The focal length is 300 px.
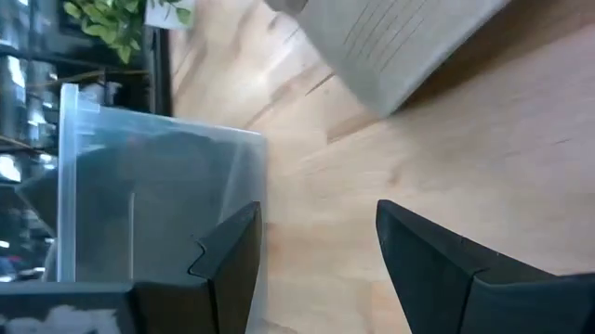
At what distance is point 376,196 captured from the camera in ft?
0.561

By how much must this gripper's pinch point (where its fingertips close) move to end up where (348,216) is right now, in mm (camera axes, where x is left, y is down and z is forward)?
(-22, 13, 81)

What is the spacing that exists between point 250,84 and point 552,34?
0.242 meters

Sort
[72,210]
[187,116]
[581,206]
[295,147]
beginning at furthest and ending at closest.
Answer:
[187,116] > [295,147] > [72,210] > [581,206]

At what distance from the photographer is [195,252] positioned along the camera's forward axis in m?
0.069

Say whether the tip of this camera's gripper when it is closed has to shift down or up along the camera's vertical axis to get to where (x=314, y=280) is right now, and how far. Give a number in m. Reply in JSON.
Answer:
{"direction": "down", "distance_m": 0.065}

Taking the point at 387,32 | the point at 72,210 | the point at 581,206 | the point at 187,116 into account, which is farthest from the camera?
the point at 187,116

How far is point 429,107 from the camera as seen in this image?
5.63 inches

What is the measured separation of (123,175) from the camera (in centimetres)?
20.3

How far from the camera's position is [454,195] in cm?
13.4

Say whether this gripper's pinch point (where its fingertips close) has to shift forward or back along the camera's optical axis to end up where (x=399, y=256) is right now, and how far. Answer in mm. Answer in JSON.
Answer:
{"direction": "back", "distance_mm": 22}

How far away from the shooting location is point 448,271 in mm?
64

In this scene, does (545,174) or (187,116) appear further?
(187,116)

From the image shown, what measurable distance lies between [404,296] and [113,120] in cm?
21.4

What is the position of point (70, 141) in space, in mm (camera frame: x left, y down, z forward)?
(139, -16, 184)

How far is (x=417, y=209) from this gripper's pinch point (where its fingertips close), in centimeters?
6.4

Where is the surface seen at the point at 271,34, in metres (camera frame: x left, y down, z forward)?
(0.022, -0.117, 0.265)

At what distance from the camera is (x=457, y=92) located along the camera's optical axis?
0.432ft

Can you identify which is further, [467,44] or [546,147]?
[467,44]

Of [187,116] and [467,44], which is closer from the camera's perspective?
[467,44]

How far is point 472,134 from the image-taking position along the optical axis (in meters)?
0.127

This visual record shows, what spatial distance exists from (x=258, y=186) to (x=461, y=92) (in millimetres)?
185

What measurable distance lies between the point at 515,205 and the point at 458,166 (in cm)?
2.6

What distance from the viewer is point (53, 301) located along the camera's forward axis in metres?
0.033

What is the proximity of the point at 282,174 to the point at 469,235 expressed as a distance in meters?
0.155

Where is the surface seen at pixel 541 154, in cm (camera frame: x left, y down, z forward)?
(-8.8, -0.4, 10.7)

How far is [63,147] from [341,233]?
179 mm
